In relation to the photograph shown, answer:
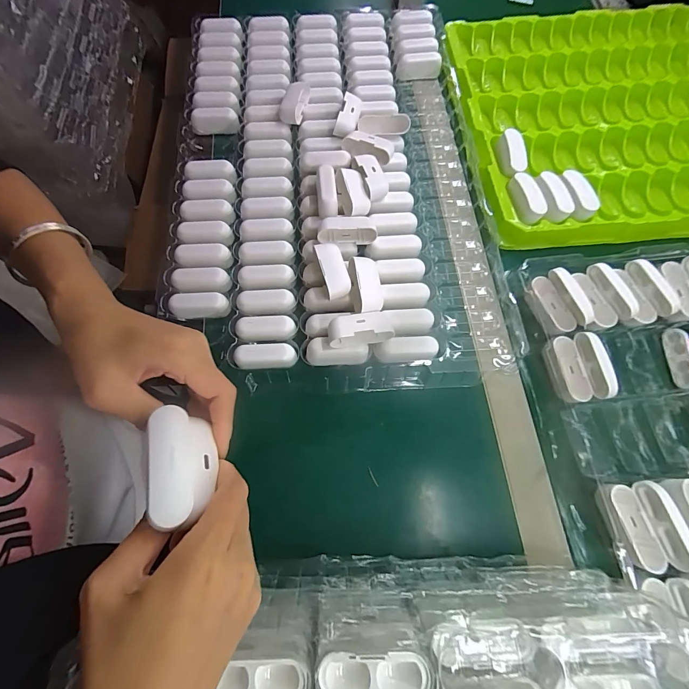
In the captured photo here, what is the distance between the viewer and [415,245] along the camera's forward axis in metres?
0.399

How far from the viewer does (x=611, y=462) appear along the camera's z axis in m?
0.376

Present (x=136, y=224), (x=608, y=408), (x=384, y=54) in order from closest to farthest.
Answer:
1. (x=608, y=408)
2. (x=384, y=54)
3. (x=136, y=224)

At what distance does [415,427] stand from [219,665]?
248mm

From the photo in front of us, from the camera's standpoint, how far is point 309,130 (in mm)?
435

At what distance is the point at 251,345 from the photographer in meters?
0.354

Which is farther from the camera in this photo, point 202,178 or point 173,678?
point 202,178

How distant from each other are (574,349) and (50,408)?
472 mm

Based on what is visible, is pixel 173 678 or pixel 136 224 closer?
pixel 173 678

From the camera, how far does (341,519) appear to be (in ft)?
1.104

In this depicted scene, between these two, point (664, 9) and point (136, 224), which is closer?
point (664, 9)

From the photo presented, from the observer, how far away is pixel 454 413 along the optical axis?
37.8 centimetres

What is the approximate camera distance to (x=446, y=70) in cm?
49.0

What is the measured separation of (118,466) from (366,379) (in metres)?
0.257

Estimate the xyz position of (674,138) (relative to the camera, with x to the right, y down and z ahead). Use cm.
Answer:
(43.3, -27.5, 47.5)

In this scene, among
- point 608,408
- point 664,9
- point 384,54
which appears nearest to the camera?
point 608,408

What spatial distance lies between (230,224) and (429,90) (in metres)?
0.365

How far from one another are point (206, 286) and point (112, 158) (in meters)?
0.688

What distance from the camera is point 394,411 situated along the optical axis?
37.3 cm

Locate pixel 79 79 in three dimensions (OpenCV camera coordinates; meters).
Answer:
(-0.582, -0.583, 0.674)

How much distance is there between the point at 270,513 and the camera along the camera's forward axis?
33.1cm

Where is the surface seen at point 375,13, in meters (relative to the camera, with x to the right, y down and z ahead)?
(0.046, -0.511, 0.501)

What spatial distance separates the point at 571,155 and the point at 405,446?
0.453 meters
